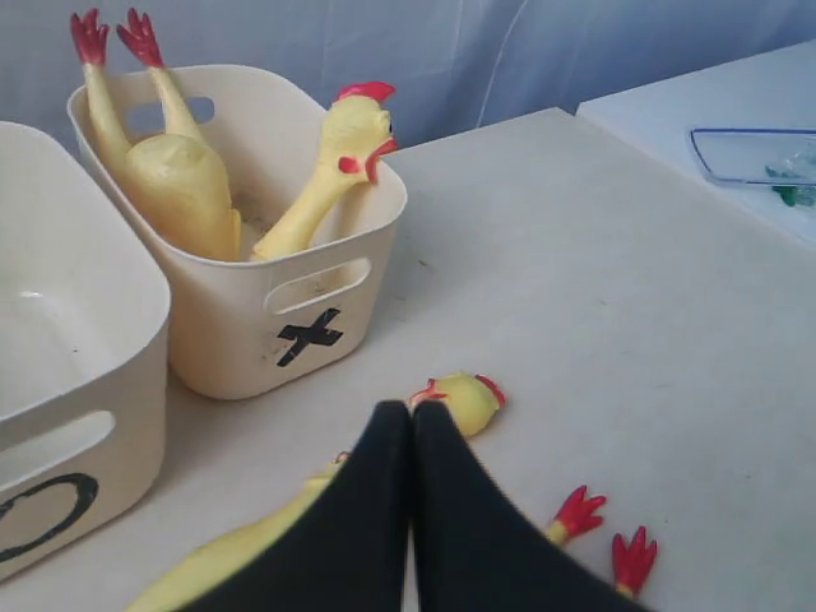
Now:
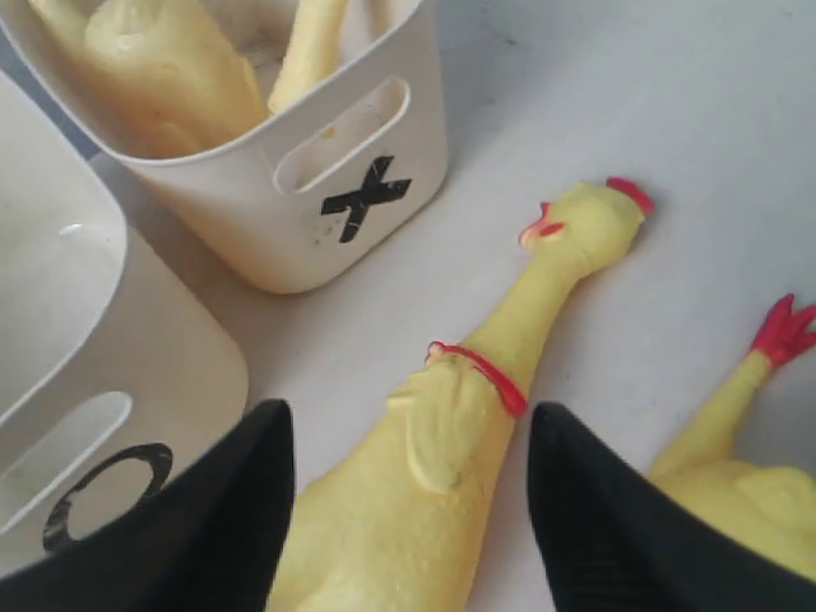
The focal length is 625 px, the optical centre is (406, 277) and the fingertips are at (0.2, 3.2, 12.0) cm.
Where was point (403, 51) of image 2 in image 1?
[376, 244]
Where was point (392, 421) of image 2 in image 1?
[310, 493]
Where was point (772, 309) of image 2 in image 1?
[571, 493]
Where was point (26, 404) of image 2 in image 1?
[52, 401]
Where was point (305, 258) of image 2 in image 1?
[248, 369]
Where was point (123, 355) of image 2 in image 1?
[133, 385]
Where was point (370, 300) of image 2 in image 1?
[280, 420]
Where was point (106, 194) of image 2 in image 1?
[155, 266]
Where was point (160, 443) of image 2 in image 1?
[96, 479]
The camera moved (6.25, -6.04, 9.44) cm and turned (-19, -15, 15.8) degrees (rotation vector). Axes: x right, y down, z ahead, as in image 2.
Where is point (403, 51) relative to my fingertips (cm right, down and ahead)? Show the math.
Same point in image 1: (376, 244)
Lens distortion: small
With the camera's turn undone = (376, 244) rotated by (19, 15, -15.8) degrees = (506, 9)
Shift in x = 506 - 403 = 103 px
Pixels from centre = 506 - 406 = 100 px
Depth = (focal length · move right - pixels from centre · move ahead) / shift = (625 · 6.25 - 100 · 9.44) / 103 = (3906.25 - 944) / 103 = 2962.25 / 103 = 28.8 cm
Right of the camera = (x - centre x) · depth / focal length = (403 - 406) · 28.8 / 625 = -0.1 cm
Down from the camera = (y - centre y) · depth / focal length = (51 - 277) · 28.8 / 625 = -10.4 cm
Offset = (right, down, depth) - fingertips = (-0.1, -10.4, 28.8) - (0.2, 3.2, 12.0) = (-0.3, -13.6, 16.8) cm
Is that point where the fingertips would close? no
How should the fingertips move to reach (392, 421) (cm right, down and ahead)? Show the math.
Same point in image 1: (310, 493)
Lens distortion: small
With the camera's turn undone = (310, 493) rotated by (19, 15, -15.8) degrees = (506, 274)
Shift in y = 274 - 421 = -147 px
Pixels from centre = 274 - 277 = -3 px
Depth = (focal length · move down - pixels from centre · move ahead) / shift = (625 · (-6.04) - (-3) · 9.44) / (-147) = (-3775 - (-28.32)) / (-147) = -3746.68 / (-147) = 25.5 cm
Right of the camera = (x - centre x) · depth / focal length = (392 - 406) · 25.5 / 625 = -0.6 cm
Down from the camera = (y - centre y) · depth / focal length = (421 - 277) · 25.5 / 625 = 5.9 cm
Offset = (right, down, depth) - fingertips = (-0.6, 5.9, 25.5) - (0.2, 3.2, 12.0) = (-0.8, 2.7, 13.5) cm
Is that point where the fingertips would close? no
